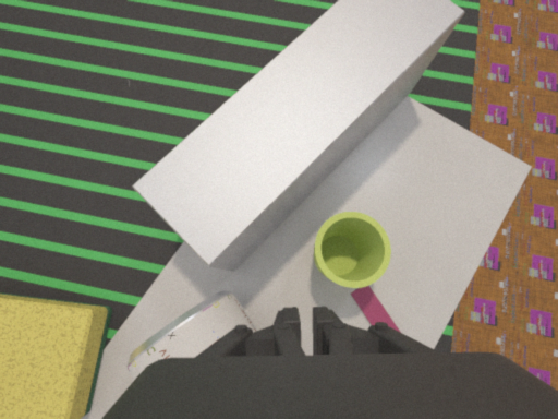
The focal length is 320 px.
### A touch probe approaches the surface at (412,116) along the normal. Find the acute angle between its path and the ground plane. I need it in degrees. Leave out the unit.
90

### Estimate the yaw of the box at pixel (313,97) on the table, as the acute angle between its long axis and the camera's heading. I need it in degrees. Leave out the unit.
47

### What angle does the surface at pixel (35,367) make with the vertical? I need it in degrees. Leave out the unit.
90

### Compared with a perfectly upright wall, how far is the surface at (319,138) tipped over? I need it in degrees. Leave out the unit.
90

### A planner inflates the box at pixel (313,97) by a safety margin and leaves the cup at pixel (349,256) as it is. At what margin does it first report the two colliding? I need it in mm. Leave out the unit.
26

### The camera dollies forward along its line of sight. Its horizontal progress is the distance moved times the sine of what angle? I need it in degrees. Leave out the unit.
13

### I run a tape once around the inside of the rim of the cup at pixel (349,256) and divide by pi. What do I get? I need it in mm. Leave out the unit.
39

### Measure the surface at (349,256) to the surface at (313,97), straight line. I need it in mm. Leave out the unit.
125

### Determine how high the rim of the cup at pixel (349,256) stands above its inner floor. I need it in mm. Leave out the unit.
52

